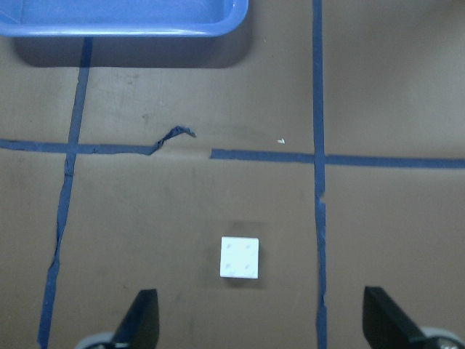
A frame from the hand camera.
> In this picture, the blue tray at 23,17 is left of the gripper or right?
For the blue tray at 23,17, it's left.
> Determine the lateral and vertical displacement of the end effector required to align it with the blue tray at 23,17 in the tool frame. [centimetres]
Go 23.6 cm left and 20.1 cm up.
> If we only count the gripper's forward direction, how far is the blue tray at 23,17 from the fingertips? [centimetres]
It's 21.9 cm.
